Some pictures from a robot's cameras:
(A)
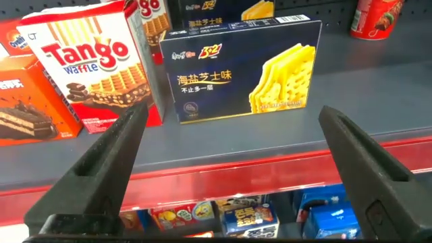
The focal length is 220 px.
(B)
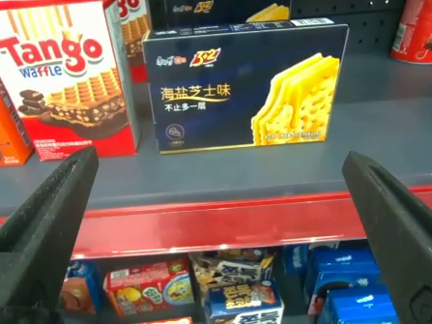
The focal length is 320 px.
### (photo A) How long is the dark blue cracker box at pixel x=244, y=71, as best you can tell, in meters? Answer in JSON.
{"estimate_m": 0.148}

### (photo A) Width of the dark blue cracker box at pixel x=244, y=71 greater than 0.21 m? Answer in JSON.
{"estimate": false}

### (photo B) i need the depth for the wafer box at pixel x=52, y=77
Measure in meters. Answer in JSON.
{"estimate_m": 0.231}

